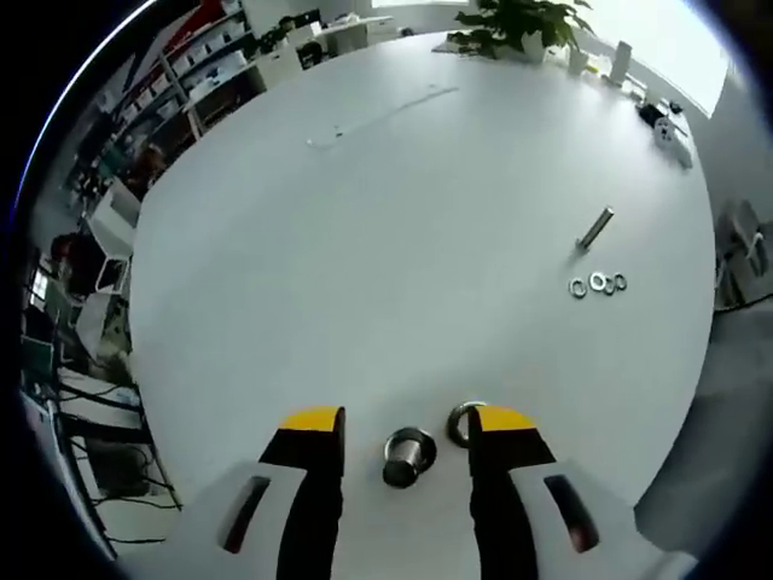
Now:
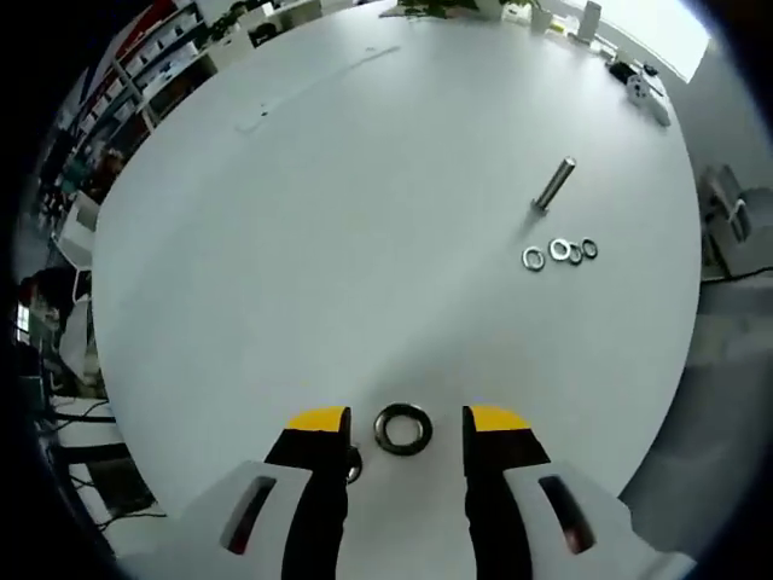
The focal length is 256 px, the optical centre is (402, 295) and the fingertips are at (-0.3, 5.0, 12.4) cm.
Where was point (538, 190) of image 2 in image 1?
[581, 232]
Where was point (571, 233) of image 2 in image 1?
[607, 268]
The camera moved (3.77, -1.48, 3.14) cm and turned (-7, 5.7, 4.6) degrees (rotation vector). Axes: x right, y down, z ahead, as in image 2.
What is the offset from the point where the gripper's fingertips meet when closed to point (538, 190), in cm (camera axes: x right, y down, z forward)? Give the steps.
Same point in image 1: (581, 232)
Lens distortion: too large to triangulate
Depth ~ 19.0 cm
Right of the camera ~ 12.0 cm
Down from the camera ~ -9.3 cm
Offset = (right, down, depth) - fingertips = (12.0, -9.3, 19.0) - (-0.3, 5.0, 12.4) = (12.3, -14.3, 6.6) cm
Between the fingers? no
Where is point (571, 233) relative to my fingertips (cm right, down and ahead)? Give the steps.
Same point in image 1: (607, 268)
Lens distortion: too large to triangulate
Depth ~ 17.8 cm
Right of the camera ~ 14.3 cm
Down from the camera ~ -5.2 cm
Offset = (right, down, depth) - fingertips = (14.3, -5.2, 17.8) - (-0.3, 5.0, 12.4) = (14.6, -10.2, 5.4) cm
Between the fingers? no
